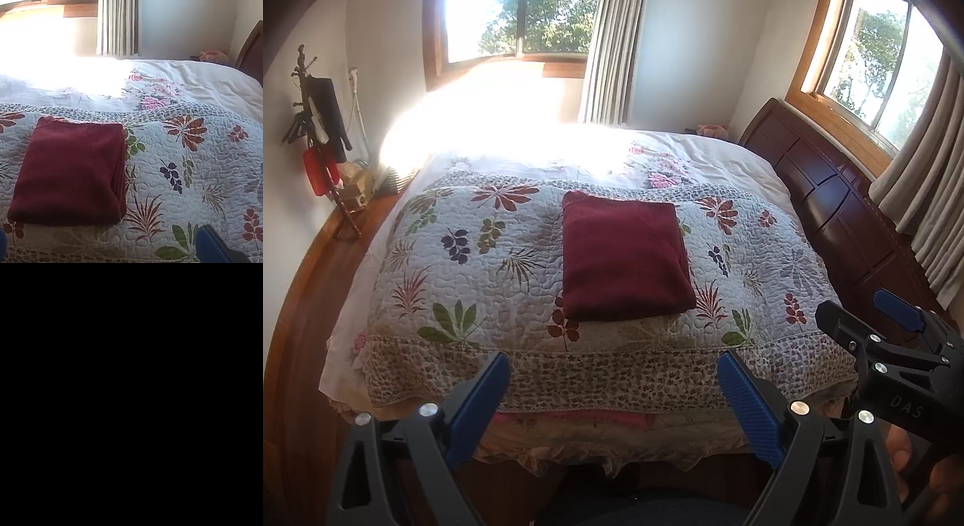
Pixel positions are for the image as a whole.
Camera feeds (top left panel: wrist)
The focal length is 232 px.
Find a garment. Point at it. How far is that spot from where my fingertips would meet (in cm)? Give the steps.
Where the fingertips would meet: at (103, 228), depth: about 12.9 cm
Garment: at (70, 173), depth: about 46.7 cm
Forward = object depth - fingertip depth = 46.7 - 12.9 = 33.8 cm
Right of the fingertips: about -6.4 cm
Down from the fingertips: about -1.7 cm
Distance = sqrt(forward^2 + right^2 + down^2) = sqrt(33.8^2 + (-6.4)^2 + (-1.7)^2) = 34.4 cm
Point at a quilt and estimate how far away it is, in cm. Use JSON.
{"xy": [213, 173], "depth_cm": 62.8}
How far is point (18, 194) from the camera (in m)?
0.461
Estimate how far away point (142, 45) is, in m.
1.967
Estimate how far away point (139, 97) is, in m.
1.148
